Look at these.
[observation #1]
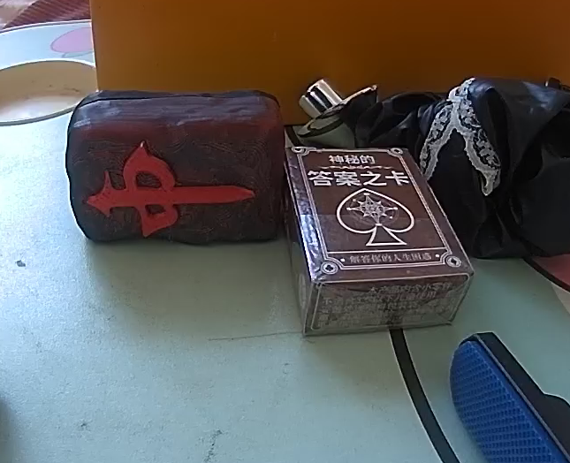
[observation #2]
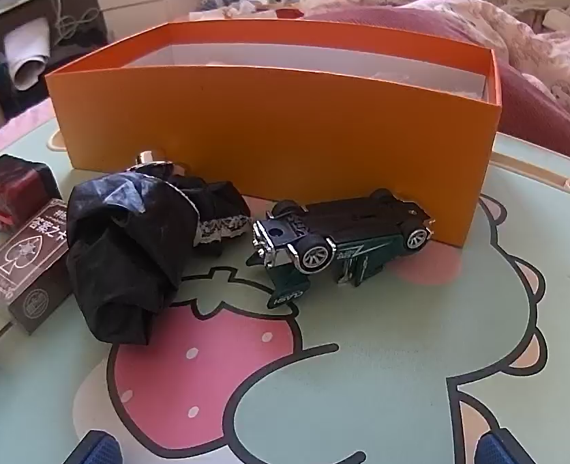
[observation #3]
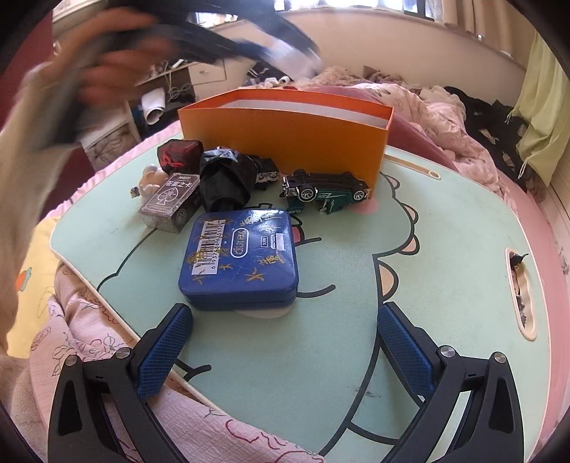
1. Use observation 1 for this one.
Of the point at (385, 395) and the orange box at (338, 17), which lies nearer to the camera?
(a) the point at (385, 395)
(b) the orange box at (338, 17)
(a)
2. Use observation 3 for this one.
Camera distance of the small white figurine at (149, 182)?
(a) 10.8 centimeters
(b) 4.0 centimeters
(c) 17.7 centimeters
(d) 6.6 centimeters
(c)
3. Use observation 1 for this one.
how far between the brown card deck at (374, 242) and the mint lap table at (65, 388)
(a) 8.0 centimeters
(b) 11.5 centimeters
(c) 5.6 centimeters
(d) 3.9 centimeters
(a)
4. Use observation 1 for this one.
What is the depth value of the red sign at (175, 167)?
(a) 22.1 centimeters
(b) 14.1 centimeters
(b)
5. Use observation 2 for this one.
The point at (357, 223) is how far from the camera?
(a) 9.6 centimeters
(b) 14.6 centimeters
(b)
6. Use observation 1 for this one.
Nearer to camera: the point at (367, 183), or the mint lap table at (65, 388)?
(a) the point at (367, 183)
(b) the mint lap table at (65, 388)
(b)
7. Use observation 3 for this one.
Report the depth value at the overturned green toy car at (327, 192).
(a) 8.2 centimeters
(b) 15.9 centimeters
(b)
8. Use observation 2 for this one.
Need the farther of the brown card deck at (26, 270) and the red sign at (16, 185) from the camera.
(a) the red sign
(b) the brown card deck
(a)
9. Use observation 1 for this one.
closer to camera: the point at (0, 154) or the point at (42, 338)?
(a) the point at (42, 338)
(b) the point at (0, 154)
(a)
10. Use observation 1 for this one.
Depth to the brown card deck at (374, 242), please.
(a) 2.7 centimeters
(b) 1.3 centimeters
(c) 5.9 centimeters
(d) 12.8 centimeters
(d)
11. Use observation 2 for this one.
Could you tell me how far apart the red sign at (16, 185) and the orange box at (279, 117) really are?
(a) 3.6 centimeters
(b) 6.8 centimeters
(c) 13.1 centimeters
(c)
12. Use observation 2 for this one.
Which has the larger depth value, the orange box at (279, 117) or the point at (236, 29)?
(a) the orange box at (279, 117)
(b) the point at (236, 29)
(b)
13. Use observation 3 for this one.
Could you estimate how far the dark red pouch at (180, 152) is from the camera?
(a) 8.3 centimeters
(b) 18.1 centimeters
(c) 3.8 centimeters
(b)
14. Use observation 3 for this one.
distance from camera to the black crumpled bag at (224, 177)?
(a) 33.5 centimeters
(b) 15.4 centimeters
(b)
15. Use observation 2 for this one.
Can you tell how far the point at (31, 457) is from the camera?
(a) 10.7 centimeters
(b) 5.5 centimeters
(a)
